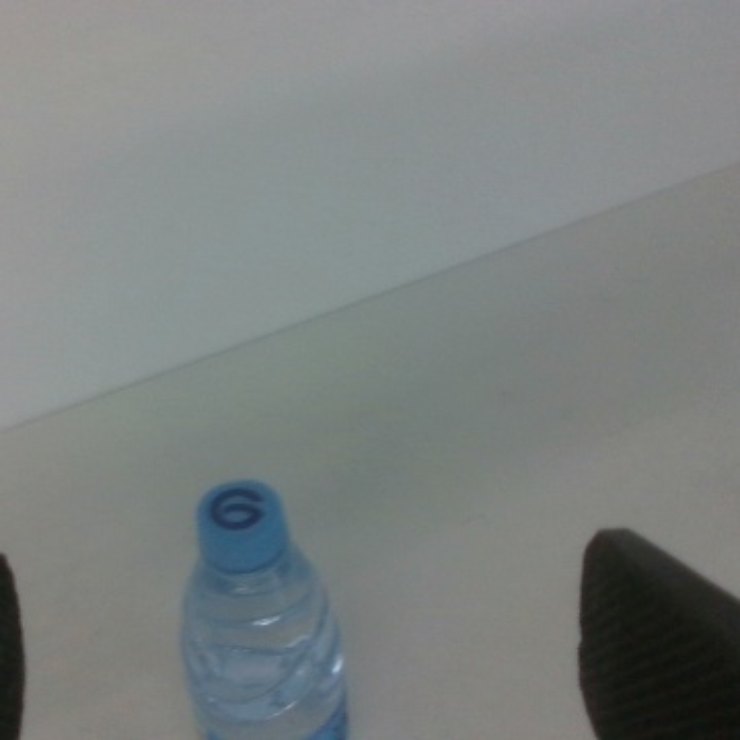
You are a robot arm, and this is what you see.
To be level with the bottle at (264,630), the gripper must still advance 17.4 centimetres.
